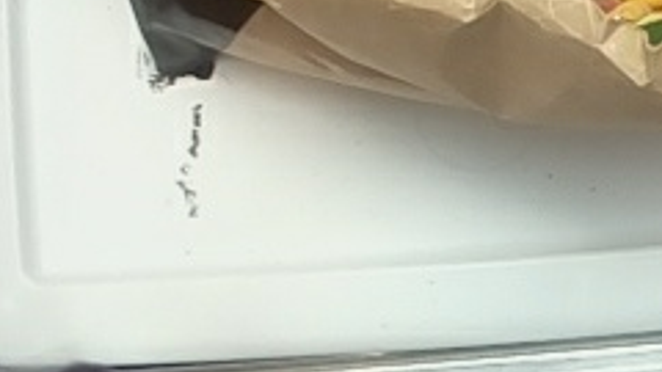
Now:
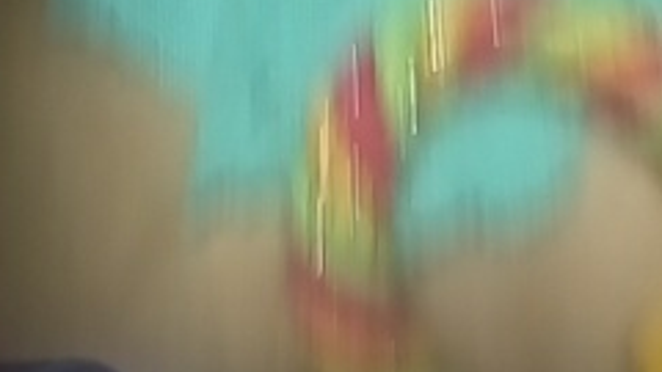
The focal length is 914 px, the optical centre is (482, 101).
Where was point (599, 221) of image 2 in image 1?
out of view
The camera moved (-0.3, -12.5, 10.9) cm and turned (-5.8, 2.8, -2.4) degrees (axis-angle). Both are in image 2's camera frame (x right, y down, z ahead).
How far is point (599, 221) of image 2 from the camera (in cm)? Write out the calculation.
Match in image 1: out of view, so can't triangulate
Estimated depth: about 17.0 cm
